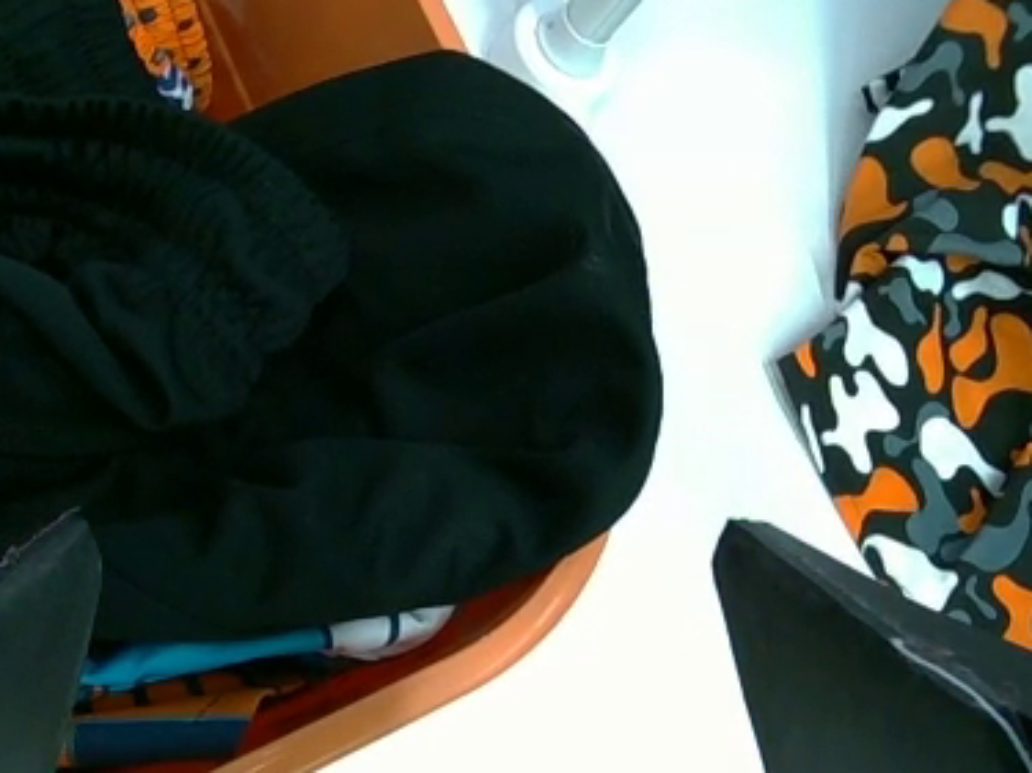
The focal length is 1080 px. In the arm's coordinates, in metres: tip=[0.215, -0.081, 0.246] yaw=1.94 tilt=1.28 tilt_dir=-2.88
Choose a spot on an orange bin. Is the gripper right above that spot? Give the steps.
Orange bin: pixel (367, 675)
Going straight down, the gripper lands at: (274, 650)
Gap right in the image ≈ 0.021 m
Gap up in the image ≈ -0.003 m
Image right, in the arm's axes = (cos(yaw), sin(yaw)) = (cos(1.94), sin(1.94)) = (-0.361, 0.933)
Image up, in the arm's axes = (-sin(yaw), cos(yaw)) = (-0.933, -0.361)
Move = gap right * image right + gap up * image up = 0.021 * (-0.361, 0.933) + (-0.003) * (-0.933, -0.361) = (-0.005, 0.021) m
Target = tip + move = (0.215, -0.081) + (-0.005, 0.021) = (0.210, -0.060) m
Distance to move = sqrt((-0.005)^2 + 0.021^2) = 0.022 m
Lined up (within 0.02 m)? 0.022 >= 0.02, so no
